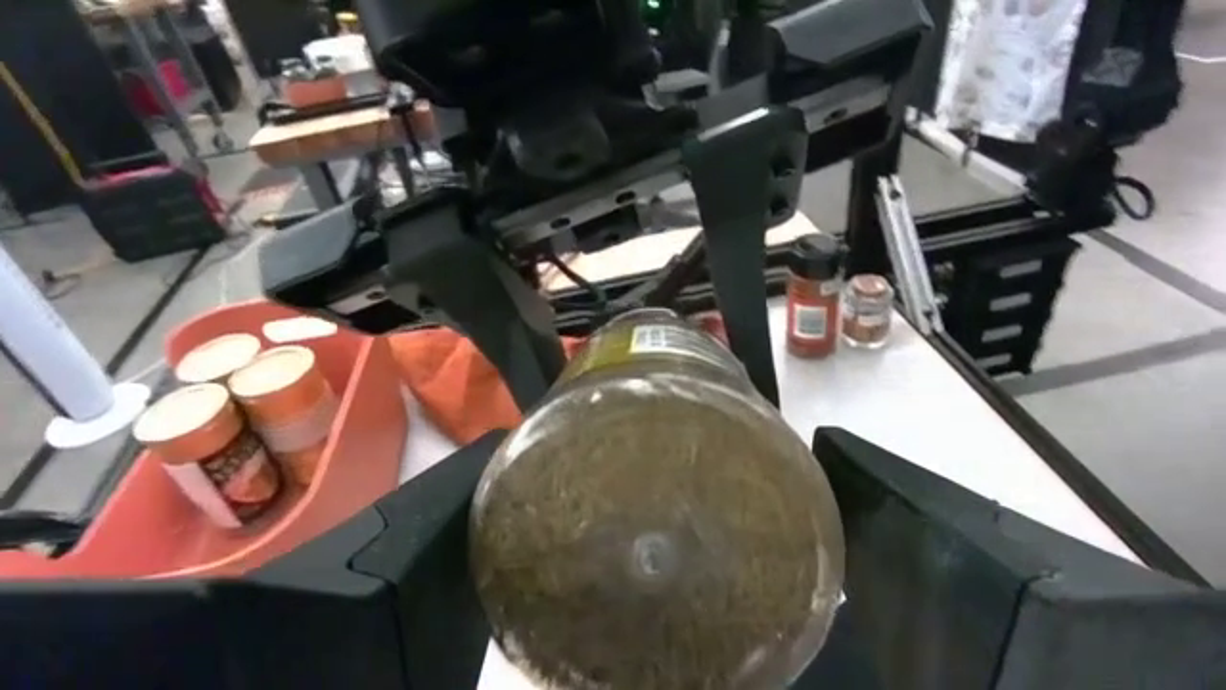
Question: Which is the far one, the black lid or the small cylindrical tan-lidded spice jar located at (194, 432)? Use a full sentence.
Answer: For the black lid versus the small cylindrical tan-lidded spice jar located at (194, 432), the deeper object is the black lid.

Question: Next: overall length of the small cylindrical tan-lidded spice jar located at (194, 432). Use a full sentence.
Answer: The longest measurement of the small cylindrical tan-lidded spice jar located at (194, 432) is around 10.8 centimetres.

